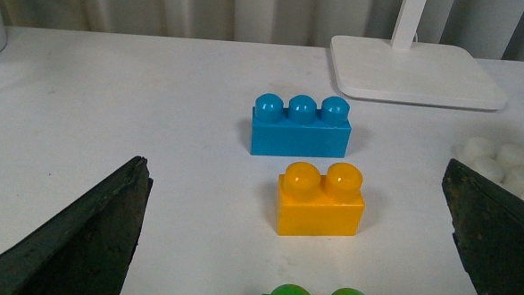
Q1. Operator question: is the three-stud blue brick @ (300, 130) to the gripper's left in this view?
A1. no

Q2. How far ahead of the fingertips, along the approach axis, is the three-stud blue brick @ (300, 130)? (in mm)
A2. About 205mm.

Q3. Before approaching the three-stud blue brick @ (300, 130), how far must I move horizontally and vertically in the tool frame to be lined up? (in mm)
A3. Right by 29mm and down by 125mm.

